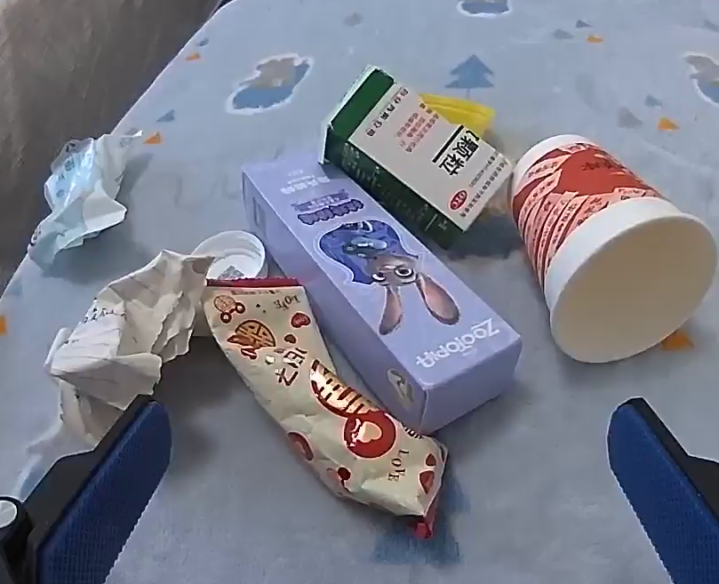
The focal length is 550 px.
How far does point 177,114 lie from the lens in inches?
14.67

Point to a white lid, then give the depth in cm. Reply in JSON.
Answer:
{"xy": [235, 254], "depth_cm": 27.0}

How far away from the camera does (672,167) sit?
0.274 m

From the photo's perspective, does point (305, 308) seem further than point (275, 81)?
No

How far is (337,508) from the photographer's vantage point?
184 mm

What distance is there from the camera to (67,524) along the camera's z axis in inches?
2.72

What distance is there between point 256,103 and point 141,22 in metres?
0.788

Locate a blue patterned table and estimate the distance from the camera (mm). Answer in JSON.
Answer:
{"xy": [569, 543], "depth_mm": 163}

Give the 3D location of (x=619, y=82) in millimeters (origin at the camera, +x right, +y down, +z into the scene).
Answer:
(186, -149, 339)

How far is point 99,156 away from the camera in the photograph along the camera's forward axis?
285 millimetres

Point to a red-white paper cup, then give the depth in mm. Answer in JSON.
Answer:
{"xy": [613, 250], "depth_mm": 163}

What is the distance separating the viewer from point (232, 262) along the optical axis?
267 millimetres

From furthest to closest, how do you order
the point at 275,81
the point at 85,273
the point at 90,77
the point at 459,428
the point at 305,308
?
the point at 90,77
the point at 275,81
the point at 85,273
the point at 305,308
the point at 459,428

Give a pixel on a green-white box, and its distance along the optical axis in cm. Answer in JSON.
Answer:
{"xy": [418, 152], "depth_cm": 23.1}

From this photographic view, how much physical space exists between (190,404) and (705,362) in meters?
0.217

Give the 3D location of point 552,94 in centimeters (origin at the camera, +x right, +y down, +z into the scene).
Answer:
(12.9, -13.2, 33.4)

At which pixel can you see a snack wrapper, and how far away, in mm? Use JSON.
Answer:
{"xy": [329, 410], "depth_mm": 170}

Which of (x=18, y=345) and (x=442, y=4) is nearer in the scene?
(x=18, y=345)

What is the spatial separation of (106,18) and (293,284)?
89.6 cm

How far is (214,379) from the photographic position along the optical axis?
0.225 metres

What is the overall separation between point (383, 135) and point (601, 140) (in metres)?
0.152

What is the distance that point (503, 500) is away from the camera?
177 mm

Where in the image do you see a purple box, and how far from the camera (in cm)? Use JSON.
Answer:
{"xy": [382, 285], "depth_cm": 20.1}
